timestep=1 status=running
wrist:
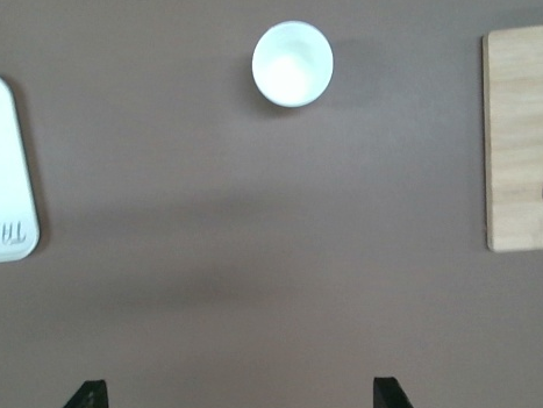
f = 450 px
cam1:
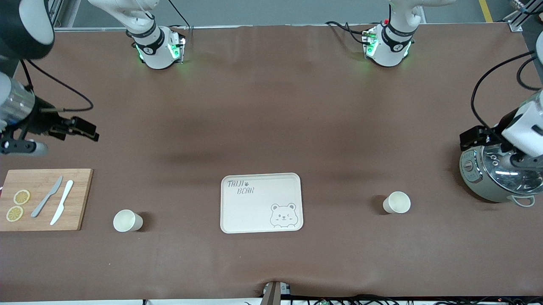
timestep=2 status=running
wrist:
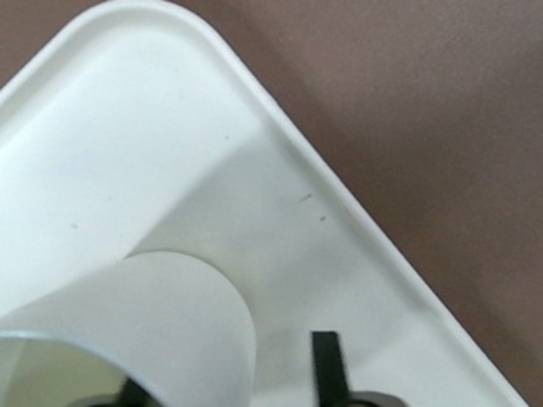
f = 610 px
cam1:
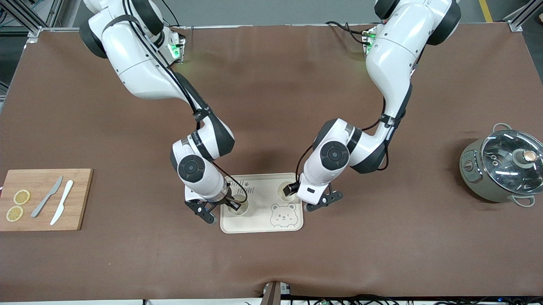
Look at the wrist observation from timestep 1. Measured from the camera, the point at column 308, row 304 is 53.7 cm away.
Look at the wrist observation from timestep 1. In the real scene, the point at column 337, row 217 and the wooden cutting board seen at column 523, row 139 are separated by 21.8 cm, point to point.
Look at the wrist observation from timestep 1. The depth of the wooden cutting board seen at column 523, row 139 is 48.9 cm.
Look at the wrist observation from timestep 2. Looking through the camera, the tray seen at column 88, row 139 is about 19.4 cm away.
